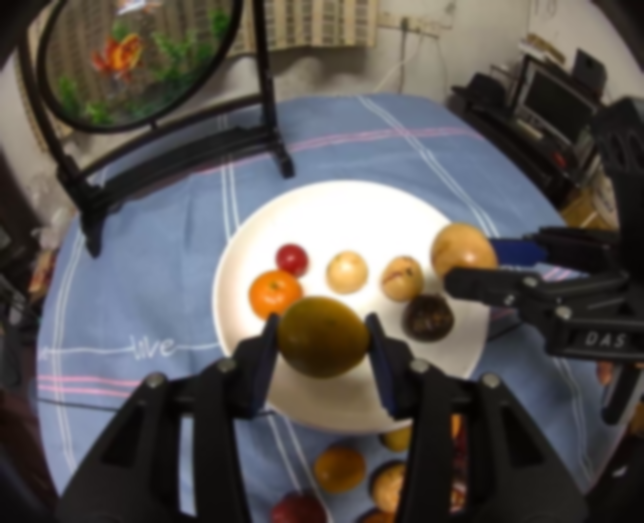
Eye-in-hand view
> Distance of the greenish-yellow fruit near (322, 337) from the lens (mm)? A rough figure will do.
92 millimetres from the camera.
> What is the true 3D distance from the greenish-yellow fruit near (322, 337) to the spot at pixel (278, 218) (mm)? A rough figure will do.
About 188 millimetres.
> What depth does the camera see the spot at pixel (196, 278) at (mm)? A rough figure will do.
Depth: 242 millimetres.
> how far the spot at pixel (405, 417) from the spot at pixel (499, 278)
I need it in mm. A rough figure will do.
Looks like 78 millimetres.
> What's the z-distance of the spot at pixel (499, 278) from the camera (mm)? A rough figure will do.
Close to 96 millimetres.
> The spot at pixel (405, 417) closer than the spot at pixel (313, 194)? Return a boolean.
True
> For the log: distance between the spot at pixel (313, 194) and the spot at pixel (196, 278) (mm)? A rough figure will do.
It's about 160 millimetres.
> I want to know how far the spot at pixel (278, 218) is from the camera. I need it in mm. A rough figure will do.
Approximately 261 millimetres.
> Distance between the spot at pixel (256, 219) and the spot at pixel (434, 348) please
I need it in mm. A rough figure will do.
~215 millimetres
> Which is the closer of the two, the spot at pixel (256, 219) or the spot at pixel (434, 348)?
Closer: the spot at pixel (434, 348)
